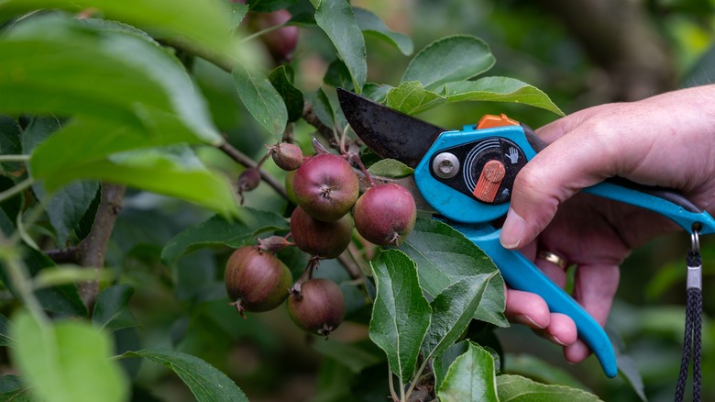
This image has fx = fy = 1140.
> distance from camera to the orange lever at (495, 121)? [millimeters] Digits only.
486
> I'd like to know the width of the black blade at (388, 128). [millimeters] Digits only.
20
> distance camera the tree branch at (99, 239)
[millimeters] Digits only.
521
